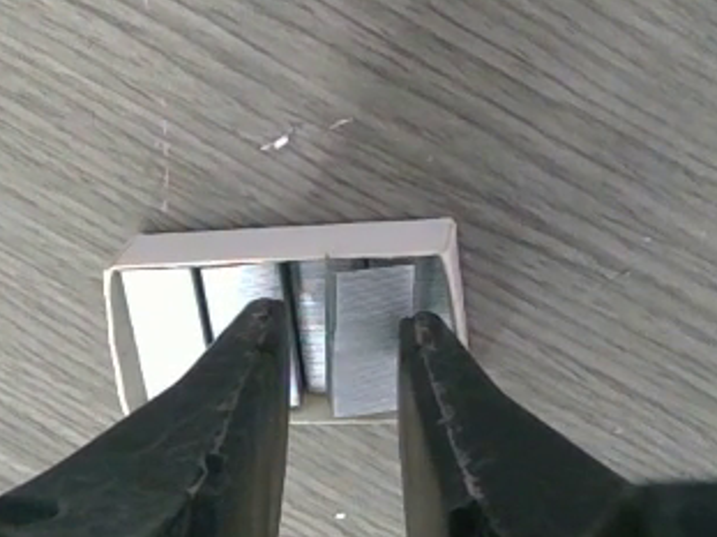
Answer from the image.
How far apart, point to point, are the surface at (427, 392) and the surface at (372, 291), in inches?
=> 1.8 in
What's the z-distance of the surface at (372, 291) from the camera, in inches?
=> 5.9 in
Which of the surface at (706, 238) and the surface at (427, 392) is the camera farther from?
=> the surface at (706, 238)
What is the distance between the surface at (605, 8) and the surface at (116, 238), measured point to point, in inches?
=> 3.5 in
